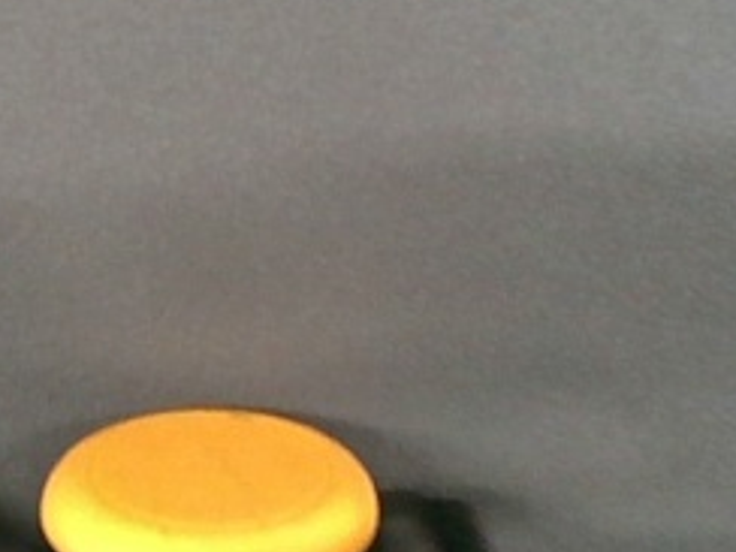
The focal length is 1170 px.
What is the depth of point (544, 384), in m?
0.152
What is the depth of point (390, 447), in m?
0.154
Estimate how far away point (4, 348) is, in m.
0.153
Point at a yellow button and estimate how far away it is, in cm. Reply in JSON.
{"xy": [209, 517], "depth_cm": 13.2}
